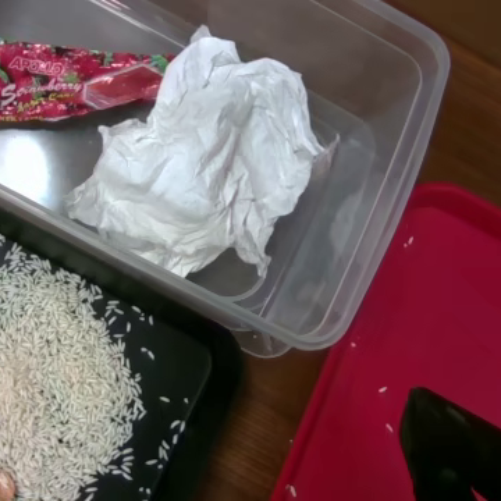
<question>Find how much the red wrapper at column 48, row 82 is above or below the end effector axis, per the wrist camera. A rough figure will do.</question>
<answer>41 millimeters up</answer>
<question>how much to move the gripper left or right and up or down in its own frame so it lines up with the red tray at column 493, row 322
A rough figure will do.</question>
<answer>220 millimeters right; 114 millimeters down</answer>
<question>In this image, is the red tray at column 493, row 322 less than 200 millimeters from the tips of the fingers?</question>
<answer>no</answer>
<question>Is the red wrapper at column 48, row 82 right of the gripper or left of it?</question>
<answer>left</answer>
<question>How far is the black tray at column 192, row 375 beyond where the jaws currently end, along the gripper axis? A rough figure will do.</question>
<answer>152 millimeters</answer>
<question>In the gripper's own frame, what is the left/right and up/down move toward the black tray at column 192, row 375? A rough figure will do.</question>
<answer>5 millimeters right; 124 millimeters down</answer>
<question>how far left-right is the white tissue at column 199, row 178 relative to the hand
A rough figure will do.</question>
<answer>9 millimeters right</answer>
